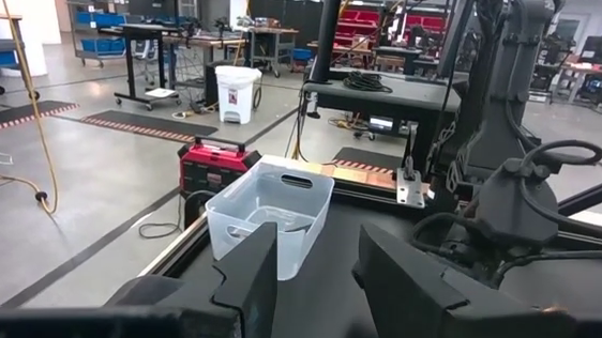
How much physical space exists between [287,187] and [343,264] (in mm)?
174

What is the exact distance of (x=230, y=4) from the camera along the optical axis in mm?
5131

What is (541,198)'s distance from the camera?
31.5cm

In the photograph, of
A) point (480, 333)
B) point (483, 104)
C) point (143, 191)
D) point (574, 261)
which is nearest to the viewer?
point (480, 333)

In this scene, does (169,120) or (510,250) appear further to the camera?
(169,120)

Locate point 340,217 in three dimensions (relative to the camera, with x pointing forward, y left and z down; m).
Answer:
(0.613, -0.068, 0.086)

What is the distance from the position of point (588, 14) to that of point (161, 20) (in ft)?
17.829

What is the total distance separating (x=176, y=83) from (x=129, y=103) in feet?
2.134

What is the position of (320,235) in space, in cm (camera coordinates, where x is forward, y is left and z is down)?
(55.6, -3.1, 10.8)

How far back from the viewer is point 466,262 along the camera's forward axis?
0.351m

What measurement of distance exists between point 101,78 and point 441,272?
603.3 centimetres

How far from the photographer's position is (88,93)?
14.388 ft

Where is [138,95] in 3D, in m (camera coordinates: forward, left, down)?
(4.186, 1.997, -0.899)

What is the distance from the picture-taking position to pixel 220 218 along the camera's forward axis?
440 mm

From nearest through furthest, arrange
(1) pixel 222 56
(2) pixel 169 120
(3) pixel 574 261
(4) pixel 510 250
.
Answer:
(4) pixel 510 250 < (3) pixel 574 261 < (2) pixel 169 120 < (1) pixel 222 56

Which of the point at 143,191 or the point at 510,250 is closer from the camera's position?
the point at 510,250

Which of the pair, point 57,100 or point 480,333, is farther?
point 57,100

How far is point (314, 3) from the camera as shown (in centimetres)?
530.7

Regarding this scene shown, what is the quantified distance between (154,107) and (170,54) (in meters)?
0.760

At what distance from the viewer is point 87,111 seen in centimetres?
372.5

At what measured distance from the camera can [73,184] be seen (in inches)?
90.41

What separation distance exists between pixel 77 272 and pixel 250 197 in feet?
4.684

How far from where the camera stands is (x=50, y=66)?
5.190m
